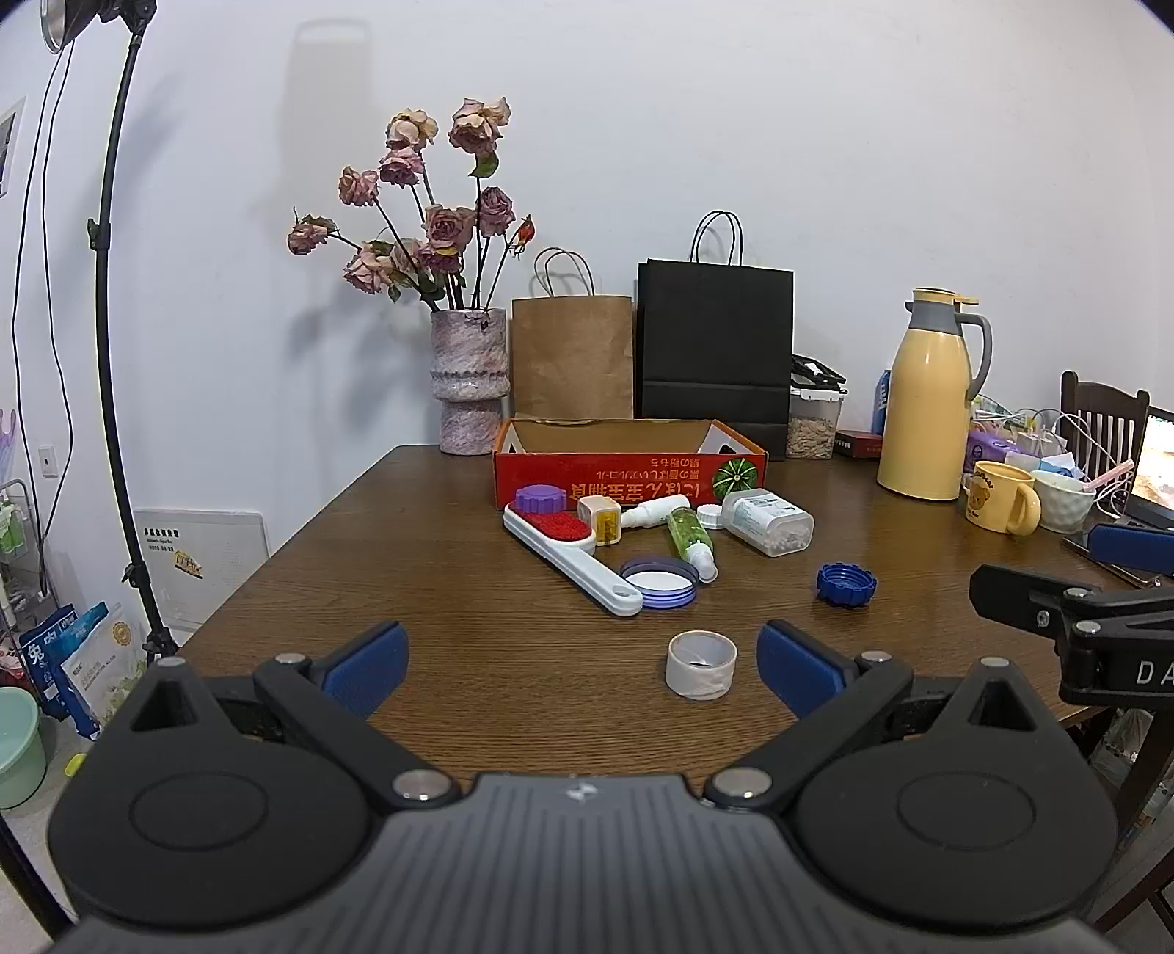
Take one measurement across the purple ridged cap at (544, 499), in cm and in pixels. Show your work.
Actual span ≈ 5.2 cm
Edges: (513, 499), (566, 499)
Apparent span = 566 - 513 = 53 px
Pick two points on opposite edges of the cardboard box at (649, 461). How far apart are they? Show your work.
Actual span ≈ 32.1 cm
Edges: (494, 463), (766, 461)
Apparent span = √((766 - 494)² + (463 - 461)²) = 272 px
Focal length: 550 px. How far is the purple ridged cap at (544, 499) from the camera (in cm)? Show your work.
Depth = focal length × actual span / apparent span = 550 × 5.2 / 53 = 54.0 cm
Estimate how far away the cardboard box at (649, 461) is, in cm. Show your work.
Depth = focal length × actual span / apparent span = 550 × 32.1 / 272 = 64.9 cm
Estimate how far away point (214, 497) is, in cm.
100.5
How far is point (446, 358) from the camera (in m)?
0.824
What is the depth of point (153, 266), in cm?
84.4
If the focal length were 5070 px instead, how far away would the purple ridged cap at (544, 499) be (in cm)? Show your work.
Depth = focal length × actual span / apparent span = 5070 × 5.2 / 53 = 497.4 cm
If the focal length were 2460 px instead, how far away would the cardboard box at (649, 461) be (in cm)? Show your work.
Depth = focal length × actual span / apparent span = 2460 × 32.1 / 272 = 290.3 cm
